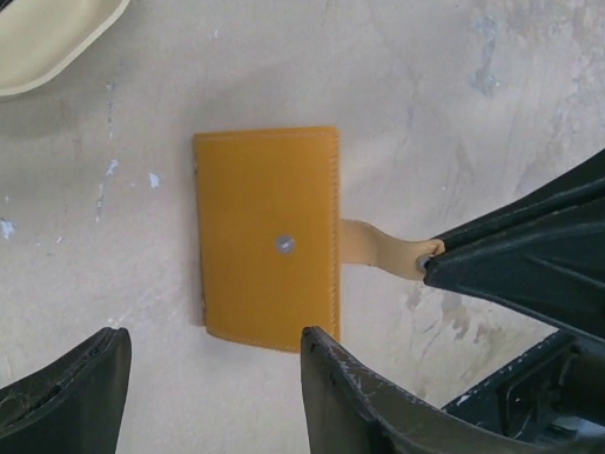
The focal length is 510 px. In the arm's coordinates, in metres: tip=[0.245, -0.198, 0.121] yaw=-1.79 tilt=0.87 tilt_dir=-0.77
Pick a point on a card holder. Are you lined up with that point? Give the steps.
Card holder: pixel (269, 236)
Where the gripper would land if lowered straight down: (101, 280)
Gap right in the picture ≈ 0.066 m
Gap up in the picture ≈ 0.022 m
Picture right, in the arm's axes = (cos(yaw), sin(yaw)) = (cos(-1.79), sin(-1.79)) = (-0.217, -0.976)
Picture up, in the arm's axes = (-sin(yaw), cos(yaw)) = (0.976, -0.217)
Move = gap right × picture right + gap up × picture up = 0.066 × (-0.217, -0.976) + 0.022 × (0.976, -0.217) = (0.007, -0.069) m
Target = tip + move = (0.245, -0.198) + (0.007, -0.069) = (0.252, -0.267) m
Length of the move = √(0.007² + (-0.069)²) = 0.069 m
Lined up (within 0.02 m)? 0.069 ≥ 0.02, so no
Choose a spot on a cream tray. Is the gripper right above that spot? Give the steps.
Cream tray: pixel (76, 48)
Where the gripper would land if lowered straight down: (101, 280)
Gap right in the picture ≈ -0.020 m
Gap up in the picture ≈ 0.094 m
Picture right, in the arm's axes = (cos(yaw), sin(yaw)) = (cos(-1.79), sin(-1.79)) = (-0.217, -0.976)
Picture up, in the arm's axes = (-sin(yaw), cos(yaw)) = (0.976, -0.217)
Move = gap right × picture right + gap up × picture up = -0.020 × (-0.217, -0.976) + 0.094 × (0.976, -0.217) = (0.096, -0.001) m
Target = tip + move = (0.245, -0.198) + (0.096, -0.001) = (0.341, -0.199) m
Length of the move = √(0.096² + (-0.001)²) = 0.096 m
Lined up (within 0.02 m)? 0.096 ≥ 0.02, so no
